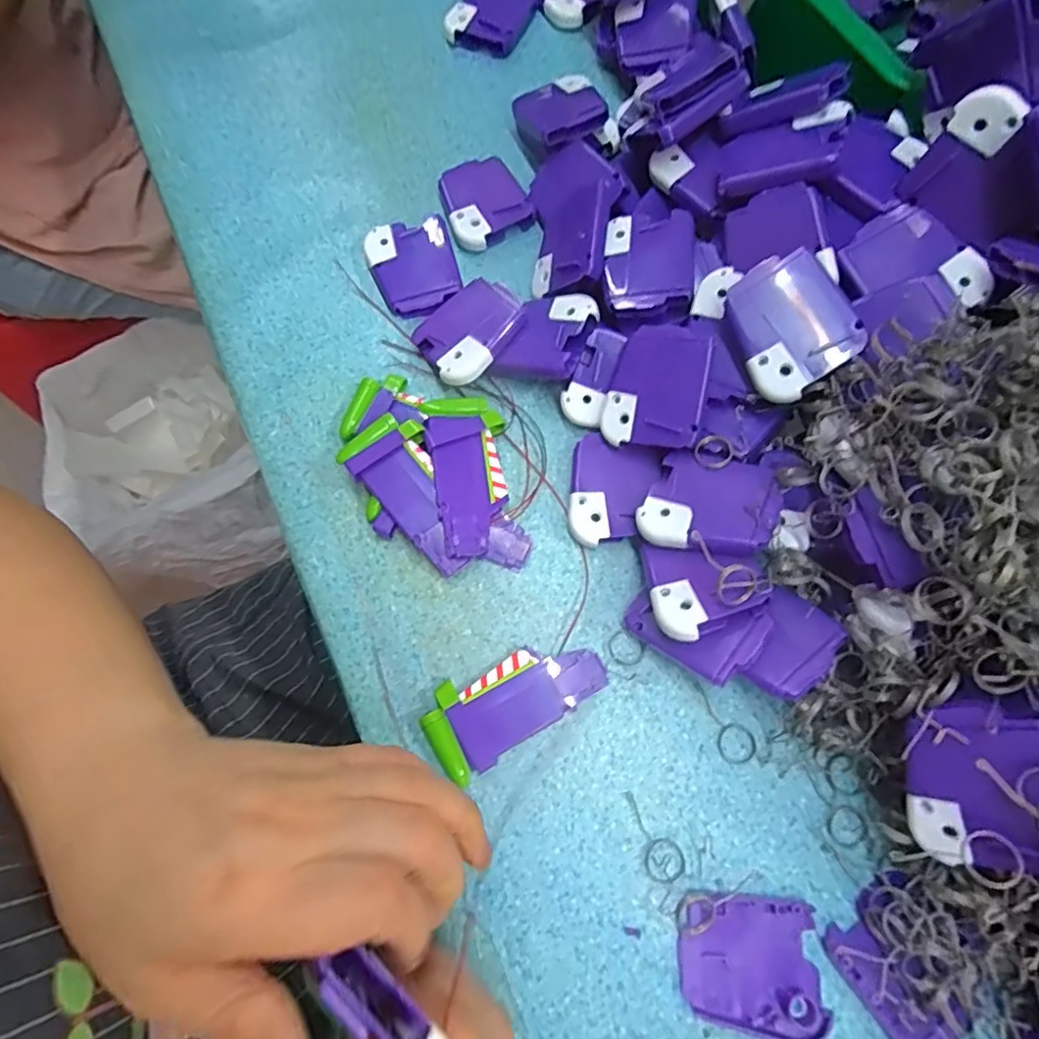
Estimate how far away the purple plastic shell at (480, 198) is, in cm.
37.9
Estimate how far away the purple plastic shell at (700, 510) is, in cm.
28.8
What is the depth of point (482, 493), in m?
0.307
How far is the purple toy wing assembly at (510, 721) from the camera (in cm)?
29.1
